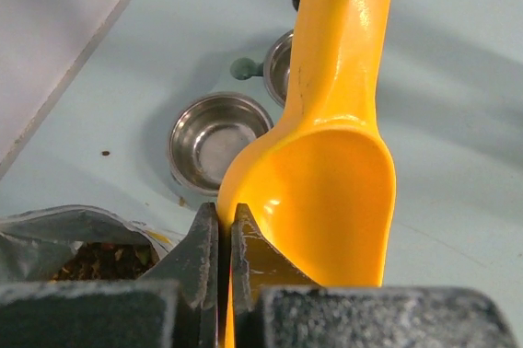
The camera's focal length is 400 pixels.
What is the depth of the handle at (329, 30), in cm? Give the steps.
Real span: about 2.6 cm
Edge pixels: (295, 26), (383, 37)
Span in pixels = sqrt((383 - 295)^2 + (37 - 26)^2) = 89 px
Distance = focal length * real span / span in pixels = 400 * 2.6 / 89 = 11.7 cm
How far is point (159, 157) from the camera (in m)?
0.538
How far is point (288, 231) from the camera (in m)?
0.147
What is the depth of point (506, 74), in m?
0.507
